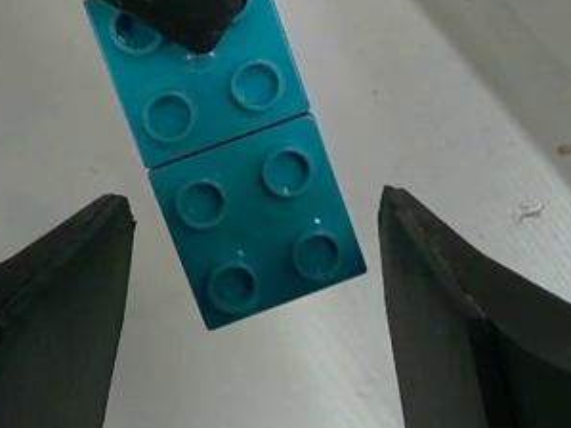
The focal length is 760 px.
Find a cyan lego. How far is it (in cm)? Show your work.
Pixel: (253, 205)
Edge pixels: (178, 251), (338, 192)
Size in pixels = √((338 - 178)² + (251 - 192)²) = 171 px
Real size ≈ 3.1 cm
Depth = focal length × real size / size in pixels = 760 × 3.1 / 171 = 13.8 cm
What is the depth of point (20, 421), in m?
0.089
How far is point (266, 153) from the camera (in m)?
0.136
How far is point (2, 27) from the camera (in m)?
0.326
